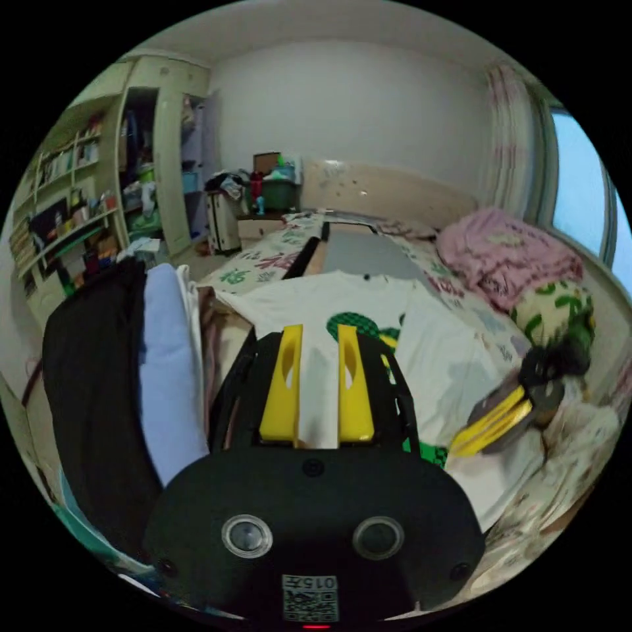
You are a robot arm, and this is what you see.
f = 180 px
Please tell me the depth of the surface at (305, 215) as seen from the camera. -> 2.48m.
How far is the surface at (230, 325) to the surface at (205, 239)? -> 3.72m.
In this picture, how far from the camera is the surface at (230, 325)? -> 0.62m.
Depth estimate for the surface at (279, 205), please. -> 2.52m.
